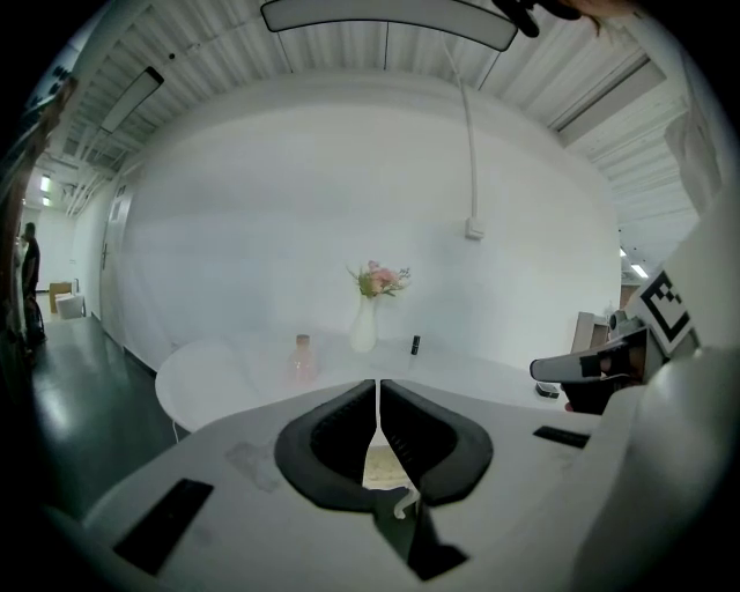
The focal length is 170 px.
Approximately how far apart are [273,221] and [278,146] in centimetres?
46.8

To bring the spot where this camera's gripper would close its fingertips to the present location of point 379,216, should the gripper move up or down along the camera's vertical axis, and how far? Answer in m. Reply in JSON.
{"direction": "up", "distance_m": 0.407}

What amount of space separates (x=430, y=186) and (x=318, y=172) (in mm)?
549

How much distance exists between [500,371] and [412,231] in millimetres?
672

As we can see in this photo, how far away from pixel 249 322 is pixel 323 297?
1.346ft

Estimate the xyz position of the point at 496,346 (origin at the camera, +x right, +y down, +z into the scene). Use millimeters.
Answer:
(643, 266, 777)

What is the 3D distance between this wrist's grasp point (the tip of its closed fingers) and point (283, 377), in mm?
354

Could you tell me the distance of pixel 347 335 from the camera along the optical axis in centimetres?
74.8

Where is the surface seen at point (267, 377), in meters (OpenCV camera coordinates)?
(-0.238, 0.187, 0.340)

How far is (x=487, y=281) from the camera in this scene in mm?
763

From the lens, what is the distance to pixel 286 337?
0.609 meters

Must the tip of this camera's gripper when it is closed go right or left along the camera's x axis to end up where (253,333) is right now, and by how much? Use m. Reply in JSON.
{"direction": "left", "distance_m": 0.457}

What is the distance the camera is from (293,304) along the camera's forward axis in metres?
0.754

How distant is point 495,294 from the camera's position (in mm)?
766

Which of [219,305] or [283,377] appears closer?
[283,377]

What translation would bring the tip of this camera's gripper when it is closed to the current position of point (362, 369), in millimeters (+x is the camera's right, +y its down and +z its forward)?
(-37, 155, 357)

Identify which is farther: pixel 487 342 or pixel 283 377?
pixel 487 342

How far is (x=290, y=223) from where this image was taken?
739 millimetres

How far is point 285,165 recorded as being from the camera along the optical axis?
72.2 centimetres

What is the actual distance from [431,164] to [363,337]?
880mm

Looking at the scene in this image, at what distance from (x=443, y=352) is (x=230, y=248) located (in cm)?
113.9

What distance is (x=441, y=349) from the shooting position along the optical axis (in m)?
0.715

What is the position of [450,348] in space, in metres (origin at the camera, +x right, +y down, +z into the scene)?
(0.370, 0.255, 0.773)

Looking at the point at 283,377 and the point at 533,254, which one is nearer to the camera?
the point at 283,377

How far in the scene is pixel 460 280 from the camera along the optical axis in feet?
2.498
